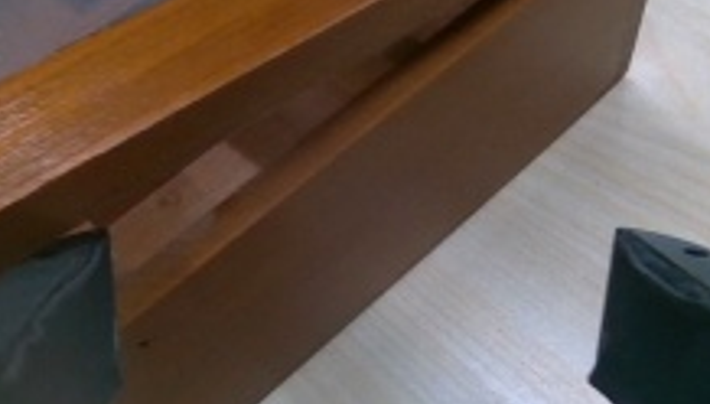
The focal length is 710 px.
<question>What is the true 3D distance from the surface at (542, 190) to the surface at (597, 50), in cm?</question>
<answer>3.4 cm.</answer>
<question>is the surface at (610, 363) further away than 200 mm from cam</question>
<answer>Nope.</answer>
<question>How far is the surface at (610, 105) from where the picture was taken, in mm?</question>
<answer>183 mm.</answer>
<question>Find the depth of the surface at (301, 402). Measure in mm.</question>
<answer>147 mm.</answer>
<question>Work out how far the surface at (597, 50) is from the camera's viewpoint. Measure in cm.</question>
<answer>17.0 cm.</answer>
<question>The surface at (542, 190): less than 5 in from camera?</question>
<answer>Nope.</answer>
